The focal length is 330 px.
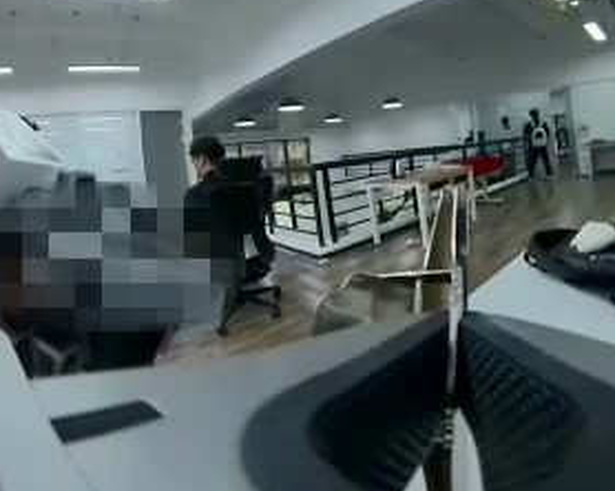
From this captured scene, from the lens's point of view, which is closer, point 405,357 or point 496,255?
point 405,357

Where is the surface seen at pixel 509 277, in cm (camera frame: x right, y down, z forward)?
(46.6, 10.2, 71.9)

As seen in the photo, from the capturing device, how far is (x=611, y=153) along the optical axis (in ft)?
11.297

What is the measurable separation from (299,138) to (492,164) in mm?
2918

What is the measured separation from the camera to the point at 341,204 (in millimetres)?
4196

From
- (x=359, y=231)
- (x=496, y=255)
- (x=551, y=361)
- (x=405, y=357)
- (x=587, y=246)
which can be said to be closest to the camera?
(x=551, y=361)

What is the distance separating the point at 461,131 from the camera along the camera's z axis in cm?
423.9

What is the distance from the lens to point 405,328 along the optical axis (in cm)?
10.3

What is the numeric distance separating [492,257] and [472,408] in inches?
118.48

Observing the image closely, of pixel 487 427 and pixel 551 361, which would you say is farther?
pixel 487 427

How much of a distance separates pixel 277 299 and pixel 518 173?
3.743 metres

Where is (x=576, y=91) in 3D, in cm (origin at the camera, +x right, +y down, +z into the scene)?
(406.3, -227.8, 363.1)

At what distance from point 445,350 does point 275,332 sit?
239.0cm

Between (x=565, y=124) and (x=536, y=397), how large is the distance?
557.1 cm

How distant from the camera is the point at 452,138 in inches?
171.05

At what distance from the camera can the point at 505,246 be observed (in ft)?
9.365

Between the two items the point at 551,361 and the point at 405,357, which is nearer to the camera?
the point at 551,361

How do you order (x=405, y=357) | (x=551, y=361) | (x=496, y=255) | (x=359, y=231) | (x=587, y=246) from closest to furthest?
1. (x=551, y=361)
2. (x=405, y=357)
3. (x=587, y=246)
4. (x=496, y=255)
5. (x=359, y=231)

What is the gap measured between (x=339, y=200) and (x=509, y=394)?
4149 millimetres

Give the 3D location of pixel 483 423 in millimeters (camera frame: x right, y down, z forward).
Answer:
(48, 58, 94)

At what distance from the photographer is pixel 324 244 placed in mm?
3884

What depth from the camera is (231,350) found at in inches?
90.55

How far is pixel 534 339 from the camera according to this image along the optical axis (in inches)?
3.18
